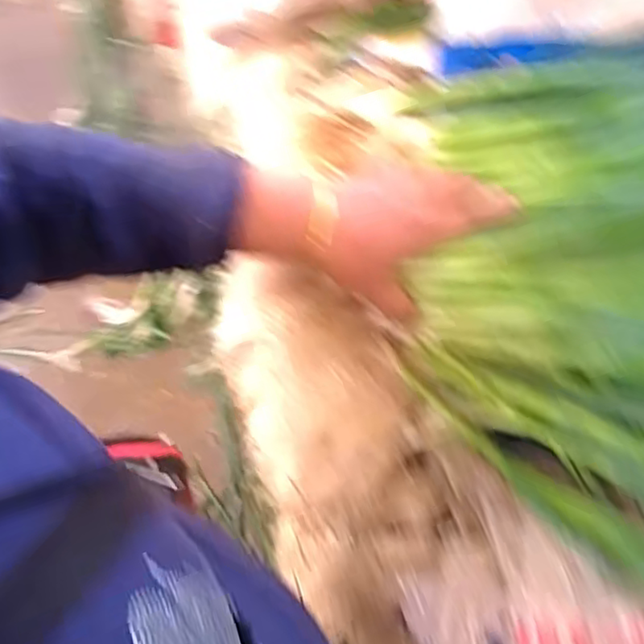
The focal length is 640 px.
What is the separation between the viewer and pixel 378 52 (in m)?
0.63

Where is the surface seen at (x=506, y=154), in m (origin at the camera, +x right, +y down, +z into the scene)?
(0.153, -0.139, 0.511)

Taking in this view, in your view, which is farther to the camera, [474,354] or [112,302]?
[112,302]

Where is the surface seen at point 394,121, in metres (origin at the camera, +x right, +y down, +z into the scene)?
(0.061, -0.168, 0.520)

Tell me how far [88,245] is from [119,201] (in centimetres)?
4.2

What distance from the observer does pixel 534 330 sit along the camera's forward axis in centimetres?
47.6

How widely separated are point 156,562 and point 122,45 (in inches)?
77.41

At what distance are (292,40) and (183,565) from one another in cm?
56.1

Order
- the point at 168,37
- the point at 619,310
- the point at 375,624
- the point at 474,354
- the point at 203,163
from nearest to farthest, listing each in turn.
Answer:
the point at 203,163 → the point at 619,310 → the point at 474,354 → the point at 375,624 → the point at 168,37

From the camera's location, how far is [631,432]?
0.47m

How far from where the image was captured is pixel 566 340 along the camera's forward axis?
1.538 ft

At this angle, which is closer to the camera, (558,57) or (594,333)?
(594,333)

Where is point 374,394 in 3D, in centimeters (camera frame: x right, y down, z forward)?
(4.7, 6.3, 56.5)

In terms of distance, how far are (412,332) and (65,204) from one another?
0.27 meters

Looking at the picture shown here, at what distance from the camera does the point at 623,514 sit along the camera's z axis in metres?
0.48

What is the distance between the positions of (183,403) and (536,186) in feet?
3.69

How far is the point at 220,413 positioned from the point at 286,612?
1101mm

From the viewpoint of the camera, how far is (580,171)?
0.49 metres

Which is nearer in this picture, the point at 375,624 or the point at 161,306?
the point at 375,624

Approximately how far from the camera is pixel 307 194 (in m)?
0.43

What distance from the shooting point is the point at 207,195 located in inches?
15.32

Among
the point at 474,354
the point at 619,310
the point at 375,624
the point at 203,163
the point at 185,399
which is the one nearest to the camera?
the point at 203,163

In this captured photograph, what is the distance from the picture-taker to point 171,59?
1884 millimetres
